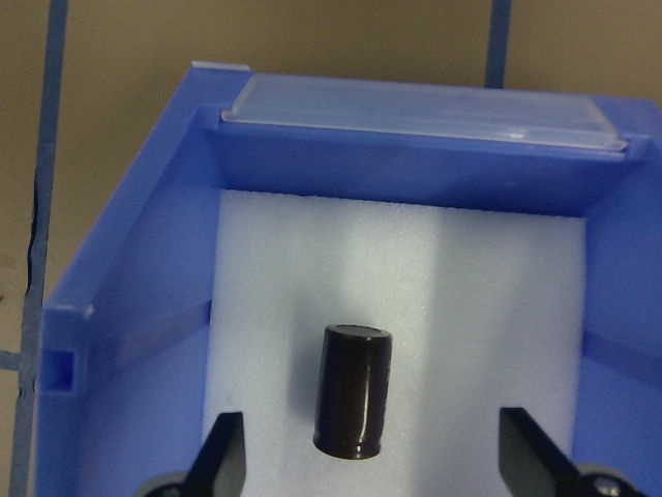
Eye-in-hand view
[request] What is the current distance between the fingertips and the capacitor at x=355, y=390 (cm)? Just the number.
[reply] 3.2
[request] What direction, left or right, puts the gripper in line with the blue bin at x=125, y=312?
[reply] left
